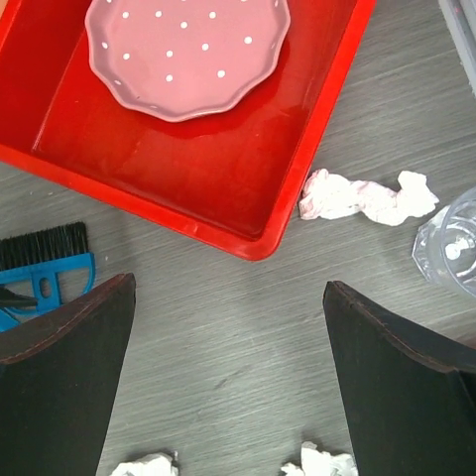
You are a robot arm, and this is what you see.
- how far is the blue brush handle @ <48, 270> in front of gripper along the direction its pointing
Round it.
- 14 centimeters
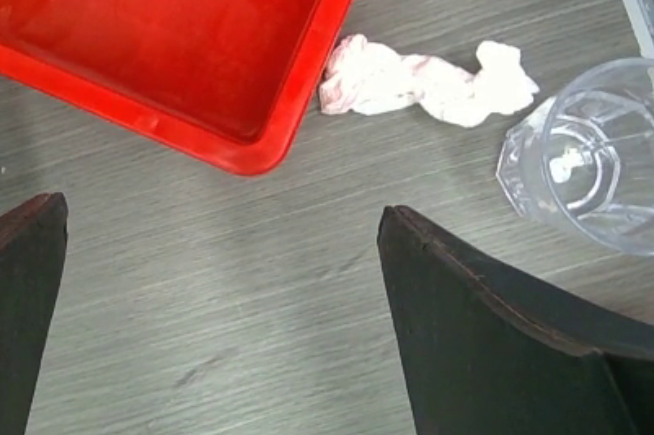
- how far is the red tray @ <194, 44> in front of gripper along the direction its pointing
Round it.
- 20 centimeters
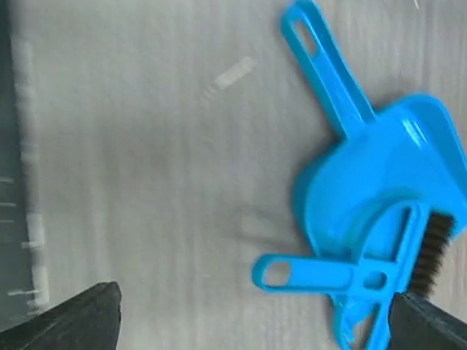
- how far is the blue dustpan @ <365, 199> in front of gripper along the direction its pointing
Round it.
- 12 centimeters
